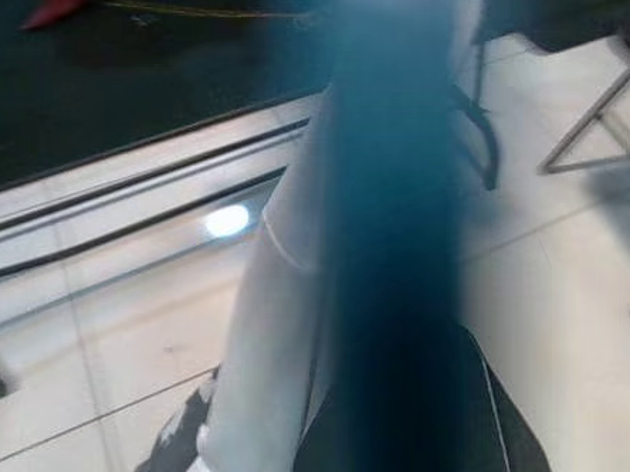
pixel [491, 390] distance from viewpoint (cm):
8.0
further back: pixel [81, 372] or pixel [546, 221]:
pixel [546, 221]
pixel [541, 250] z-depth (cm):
101.2
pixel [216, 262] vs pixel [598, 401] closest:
pixel [598, 401]
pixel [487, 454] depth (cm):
7.0
